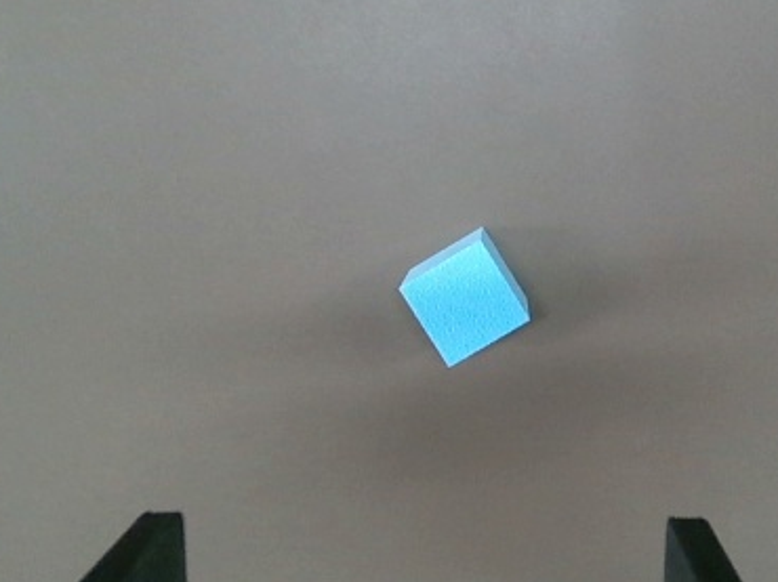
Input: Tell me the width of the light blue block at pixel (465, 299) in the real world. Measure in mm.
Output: 64
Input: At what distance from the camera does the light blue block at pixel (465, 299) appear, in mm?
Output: 507
